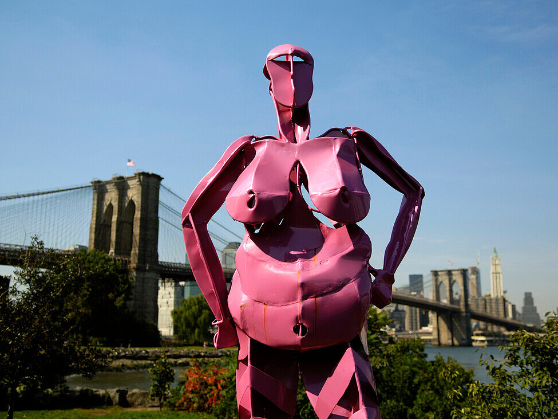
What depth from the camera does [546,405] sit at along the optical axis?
4.78m

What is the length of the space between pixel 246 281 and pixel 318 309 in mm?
501

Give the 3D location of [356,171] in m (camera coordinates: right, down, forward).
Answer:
(0.49, -0.24, 3.41)

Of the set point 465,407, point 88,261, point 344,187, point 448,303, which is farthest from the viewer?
point 448,303

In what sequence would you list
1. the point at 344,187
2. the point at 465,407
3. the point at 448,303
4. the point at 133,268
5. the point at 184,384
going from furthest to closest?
the point at 448,303 → the point at 133,268 → the point at 184,384 → the point at 465,407 → the point at 344,187

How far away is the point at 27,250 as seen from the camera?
8.29m

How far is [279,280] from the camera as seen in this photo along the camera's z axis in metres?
3.16

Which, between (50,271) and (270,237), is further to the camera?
(50,271)

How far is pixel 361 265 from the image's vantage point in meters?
3.28

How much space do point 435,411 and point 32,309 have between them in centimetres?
578

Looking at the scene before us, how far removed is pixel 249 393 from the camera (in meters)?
3.23

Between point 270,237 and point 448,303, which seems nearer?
point 270,237

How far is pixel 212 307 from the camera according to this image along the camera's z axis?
11.8 ft

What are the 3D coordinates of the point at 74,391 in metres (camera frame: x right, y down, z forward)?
(-4.07, 3.62, 10.74)

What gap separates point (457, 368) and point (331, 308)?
5787mm

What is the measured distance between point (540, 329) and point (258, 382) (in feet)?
11.8

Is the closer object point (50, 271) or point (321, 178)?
point (321, 178)

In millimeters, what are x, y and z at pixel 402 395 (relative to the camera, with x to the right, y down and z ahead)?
(1746, 2620, 7692)

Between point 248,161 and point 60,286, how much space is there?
5.57 m

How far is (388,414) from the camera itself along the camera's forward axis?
7.39 metres

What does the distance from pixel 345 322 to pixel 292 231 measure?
2.15ft

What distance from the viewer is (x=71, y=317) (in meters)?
8.19

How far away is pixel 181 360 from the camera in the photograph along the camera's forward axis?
27792mm
